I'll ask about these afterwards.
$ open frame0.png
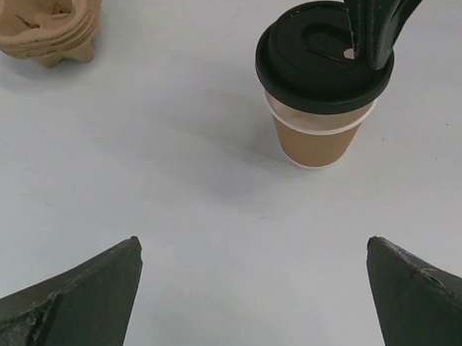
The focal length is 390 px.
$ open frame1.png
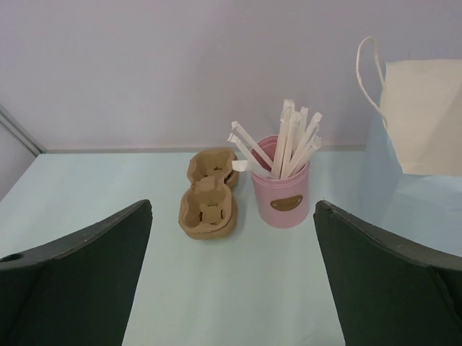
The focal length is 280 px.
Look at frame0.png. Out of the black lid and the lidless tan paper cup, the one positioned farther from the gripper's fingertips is the lidless tan paper cup.
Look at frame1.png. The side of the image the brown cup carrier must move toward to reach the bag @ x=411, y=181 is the right.
